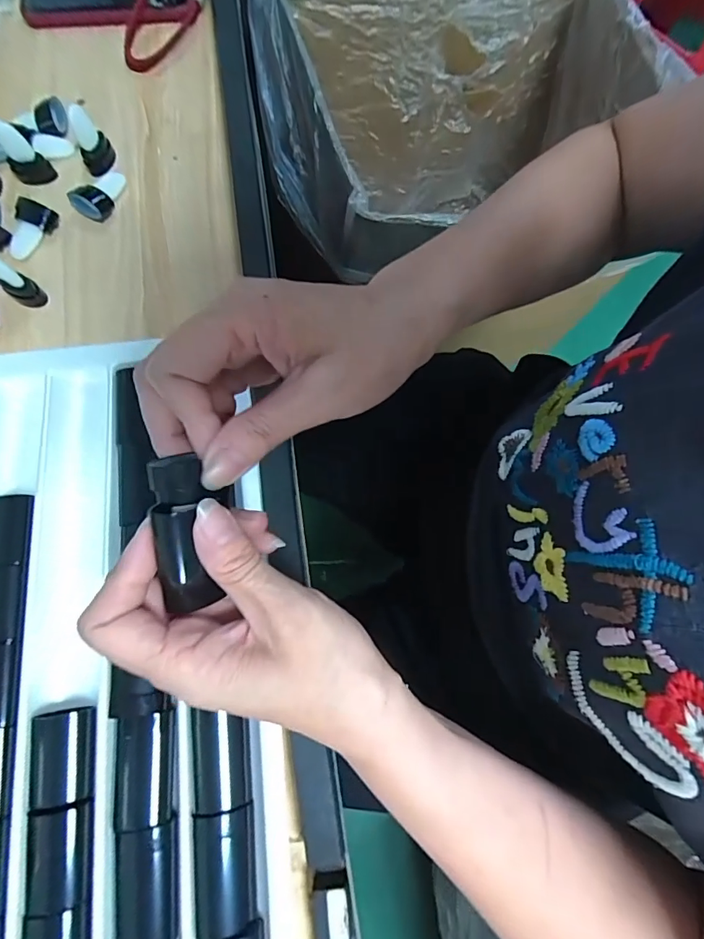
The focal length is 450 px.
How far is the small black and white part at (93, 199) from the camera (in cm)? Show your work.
Edge pixels: (71, 205), (126, 178)
Physical size ≈ 5.3 cm
Apparent size = √((126 − 71)² + (205 − 178)²) = 61 px
Depth = focal length × physical size ÷ apparent size = 450 × 5.3 ÷ 61 = 39.1 cm
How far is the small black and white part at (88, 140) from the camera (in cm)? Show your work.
Edge pixels: (72, 103), (107, 173)
Physical size ≈ 6.7 cm
Apparent size = √((107 − 72)² + (173 − 103)²) = 78 px
Depth = focal length × physical size ÷ apparent size = 450 × 6.7 ÷ 78 = 38.7 cm
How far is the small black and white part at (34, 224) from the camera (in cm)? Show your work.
Edge pixels: (22, 196), (22, 261)
Physical size ≈ 5.4 cm
Apparent size = 261 − 196 = 65 px
Depth = focal length × physical size ÷ apparent size = 450 × 5.4 ÷ 65 = 37.4 cm
